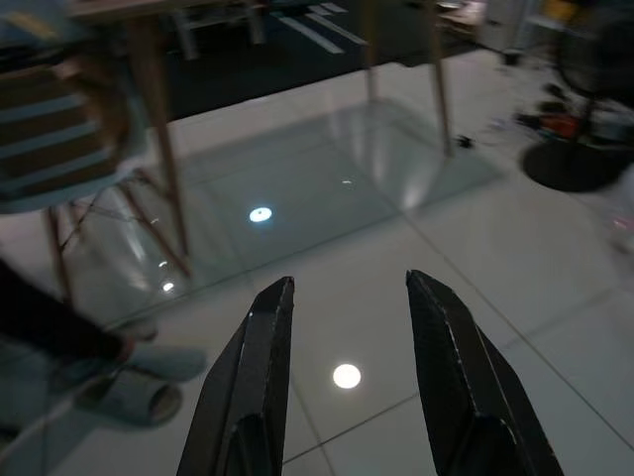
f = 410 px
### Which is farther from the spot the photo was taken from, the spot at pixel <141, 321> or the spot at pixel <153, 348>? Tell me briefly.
Looks like the spot at pixel <141, 321>.

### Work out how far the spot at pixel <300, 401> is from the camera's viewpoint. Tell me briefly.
Maybe 91.6 centimetres.

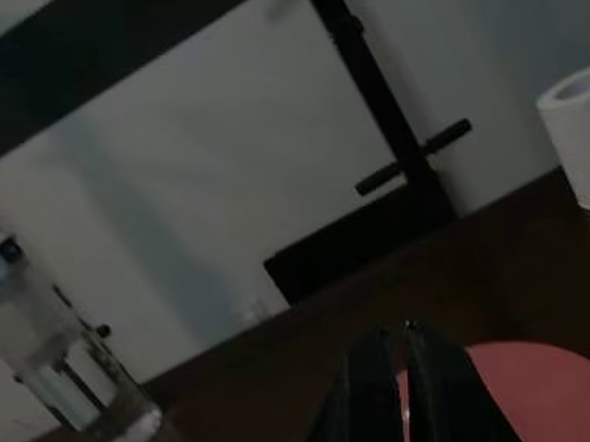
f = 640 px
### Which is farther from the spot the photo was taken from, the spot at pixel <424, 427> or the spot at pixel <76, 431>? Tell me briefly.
Looks like the spot at pixel <76, 431>.

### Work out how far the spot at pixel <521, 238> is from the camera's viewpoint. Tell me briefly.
Maybe 52.0 centimetres.

